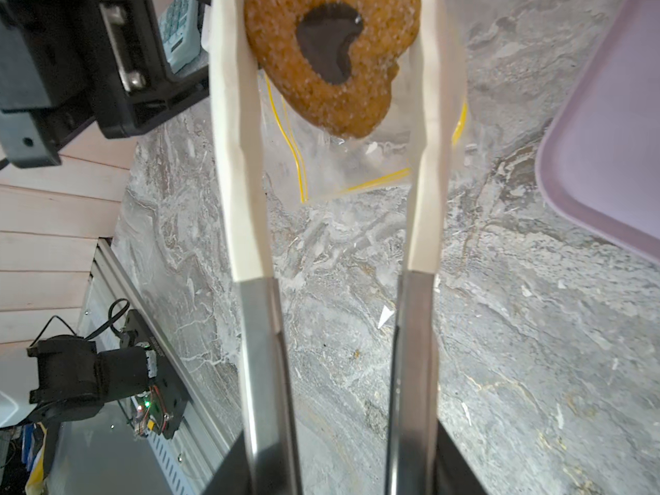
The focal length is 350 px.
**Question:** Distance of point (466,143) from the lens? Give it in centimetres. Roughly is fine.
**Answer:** 24 cm.

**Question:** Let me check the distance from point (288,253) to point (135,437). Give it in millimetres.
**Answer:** 427 mm.

